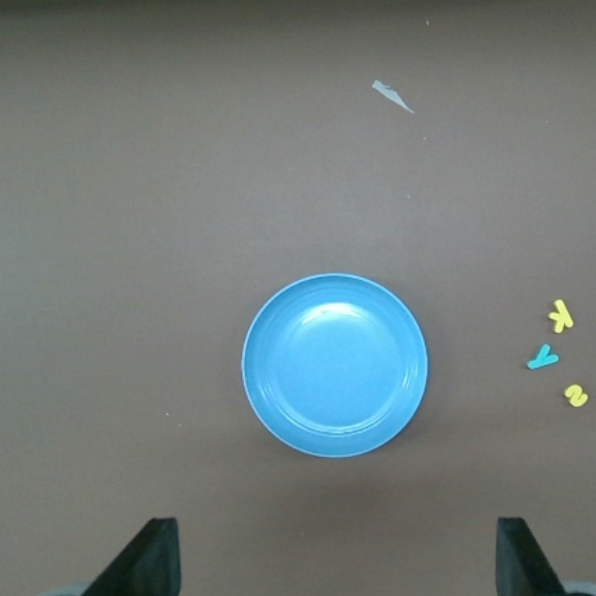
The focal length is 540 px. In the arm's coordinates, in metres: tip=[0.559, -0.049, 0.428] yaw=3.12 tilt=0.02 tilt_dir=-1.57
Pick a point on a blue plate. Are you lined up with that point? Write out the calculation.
Blue plate: at (333, 354)
Spot straight below the gripper: (364, 355)
Offset right in the picture ≈ -0.034 m
Offset up in the picture ≈ 0.001 m
Picture right, in the arm's axes = (cos(yaw), sin(yaw)) = (cos(3.12), sin(3.12)) = (-1.000, 0.022)
Picture up, in the arm's axes = (-sin(yaw), cos(yaw)) = (-0.022, -1.000)
Move = offset right · picture right + offset up · picture up = -0.034 · (-1.000, 0.022) + 0.001 · (-0.022, -1.000) = (0.034, -0.002) m
Target = tip + move = (0.559, -0.049) + (0.034, -0.002) = (0.593, -0.051) m
Length of the move = √(0.034² + (-0.002)²) = 0.034 m
Lined up (within 0.02 m)? 0.034 ≥ 0.02, so no
